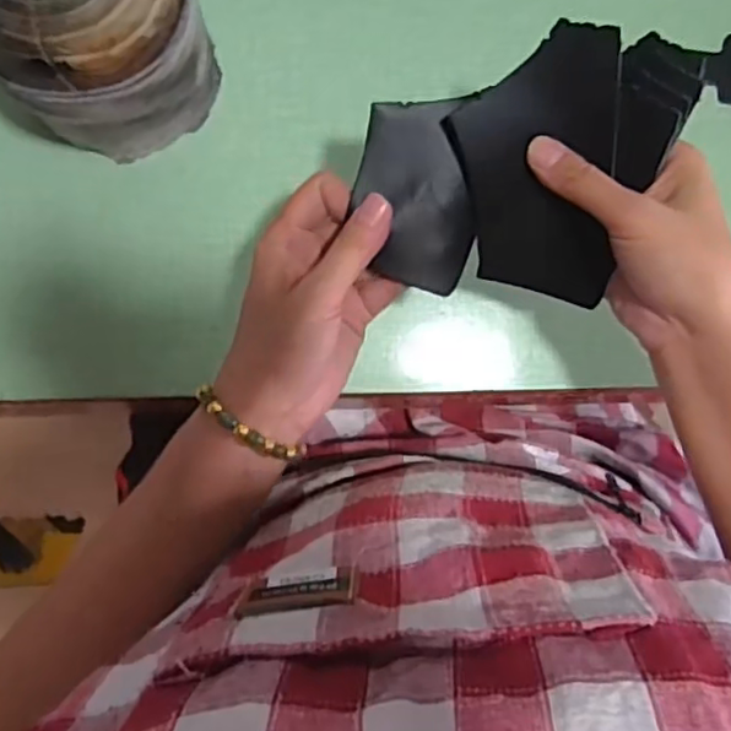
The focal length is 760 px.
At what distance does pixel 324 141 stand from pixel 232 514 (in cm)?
23.0

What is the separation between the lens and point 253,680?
0.780 ft

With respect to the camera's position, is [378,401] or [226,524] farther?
[378,401]

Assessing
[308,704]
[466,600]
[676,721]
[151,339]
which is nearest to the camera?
[676,721]

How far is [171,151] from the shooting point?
0.450m

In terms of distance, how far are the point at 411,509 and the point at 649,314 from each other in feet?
0.453

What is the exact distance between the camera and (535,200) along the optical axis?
357 millimetres

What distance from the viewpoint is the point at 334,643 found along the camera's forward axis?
0.249 metres

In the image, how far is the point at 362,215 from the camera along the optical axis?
13.96 inches

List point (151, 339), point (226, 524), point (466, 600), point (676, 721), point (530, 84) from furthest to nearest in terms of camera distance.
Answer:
point (151, 339) > point (226, 524) > point (530, 84) > point (466, 600) > point (676, 721)

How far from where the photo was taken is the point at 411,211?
1.195 feet

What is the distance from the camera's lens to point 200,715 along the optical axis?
0.228m

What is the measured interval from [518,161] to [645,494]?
23.1cm

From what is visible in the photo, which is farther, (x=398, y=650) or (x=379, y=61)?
(x=379, y=61)

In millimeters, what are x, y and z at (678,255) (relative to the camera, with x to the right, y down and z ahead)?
(132, -47, 318)

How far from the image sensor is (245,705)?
0.747 feet

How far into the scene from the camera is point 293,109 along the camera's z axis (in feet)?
1.499

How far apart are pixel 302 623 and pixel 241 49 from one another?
13.46 inches

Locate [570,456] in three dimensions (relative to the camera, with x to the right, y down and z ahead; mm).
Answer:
(124, 54, 465)

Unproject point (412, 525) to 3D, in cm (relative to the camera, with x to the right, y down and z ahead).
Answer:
(2.0, 6.5, 32.0)

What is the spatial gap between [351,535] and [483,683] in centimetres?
10.2

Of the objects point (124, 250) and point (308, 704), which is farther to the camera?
point (124, 250)

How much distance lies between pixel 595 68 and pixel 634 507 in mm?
242
